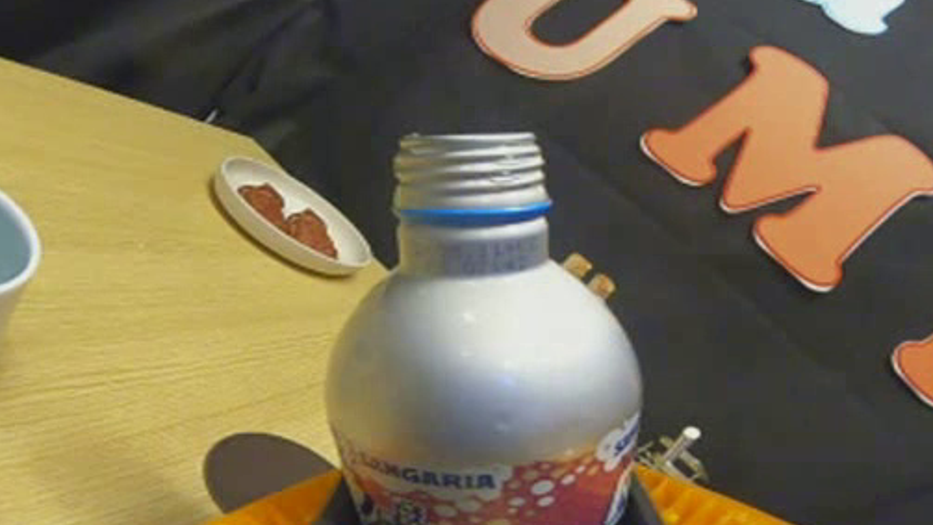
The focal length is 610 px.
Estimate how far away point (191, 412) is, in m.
0.28
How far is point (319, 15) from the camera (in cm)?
86.8
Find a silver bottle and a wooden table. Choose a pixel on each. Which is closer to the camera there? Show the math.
Silver bottle: at (483, 388), depth ≈ 10.1 cm
Wooden table: at (108, 388), depth ≈ 24.5 cm
Depths: 10.1 < 24.5
Answer: silver bottle
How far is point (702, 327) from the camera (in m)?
0.71
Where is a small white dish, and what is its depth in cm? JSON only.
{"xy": [290, 216], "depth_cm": 61.3}
